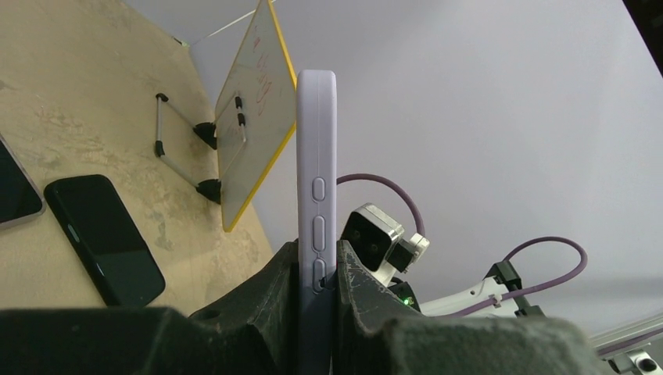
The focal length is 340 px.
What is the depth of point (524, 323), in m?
0.033
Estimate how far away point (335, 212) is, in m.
0.105
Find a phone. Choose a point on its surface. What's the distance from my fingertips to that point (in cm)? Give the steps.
Where the fingertips would meet: at (318, 247), depth ≈ 14.8 cm
Phone: at (84, 199), depth ≈ 33.6 cm
Forward = object depth - fingertip depth = 33.6 - 14.8 = 18.8 cm
Right of the fingertips ≈ -24.8 cm
Down from the fingertips ≈ -1.6 cm
Straight-line distance = sqrt(forward^2 + right^2 + down^2) = sqrt(18.8^2 + (-24.8)^2 + (-1.6)^2) = 31.2 cm
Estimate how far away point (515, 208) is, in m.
0.740
